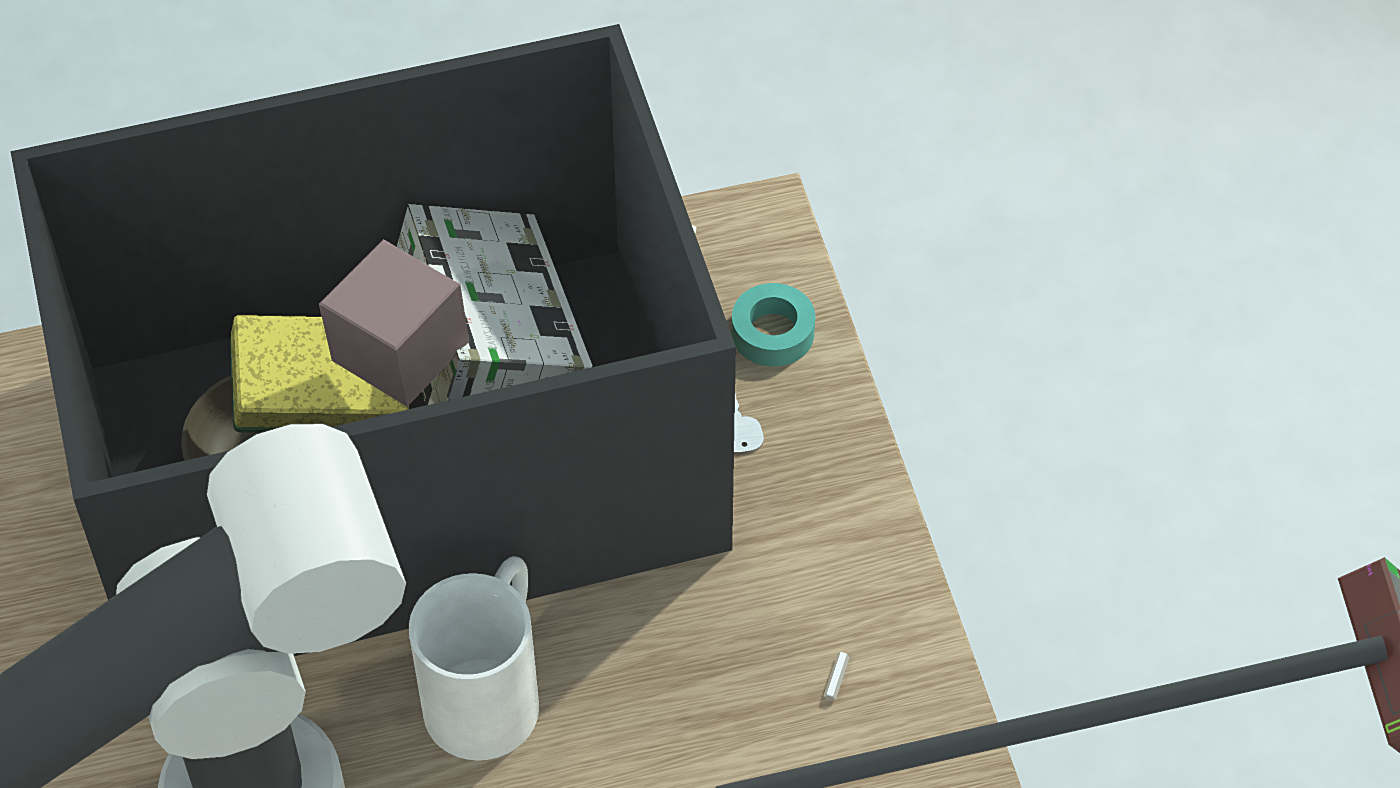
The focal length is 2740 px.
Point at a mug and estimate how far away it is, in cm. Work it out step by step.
Position in the image: (476, 642)
Edge pixels: (466, 574), (481, 759)
Apparent span = sqrt((481 - 466)^2 + (759 - 574)^2) = 186 px
True span: about 11.7 cm
Distance from the camera = focal length * true span / apparent span = 2740 * 11.7 / 186 = 172.4 cm
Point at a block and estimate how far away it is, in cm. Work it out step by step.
Position in the image: (394, 322)
Edge pixels: (348, 370), (441, 273)
Apparent span = sqrt((441 - 348)^2 + (370 - 273)^2) = 134 px
True span: about 8.4 cm
Distance from the camera = focal length * true span / apparent span = 2740 * 8.4 / 134 = 171.8 cm
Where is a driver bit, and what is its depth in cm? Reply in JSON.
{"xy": [836, 676], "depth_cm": 168.7}
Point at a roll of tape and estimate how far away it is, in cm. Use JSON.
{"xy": [773, 344], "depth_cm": 181.7}
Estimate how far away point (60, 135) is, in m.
2.949
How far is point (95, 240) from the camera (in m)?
1.724
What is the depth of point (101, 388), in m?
1.816
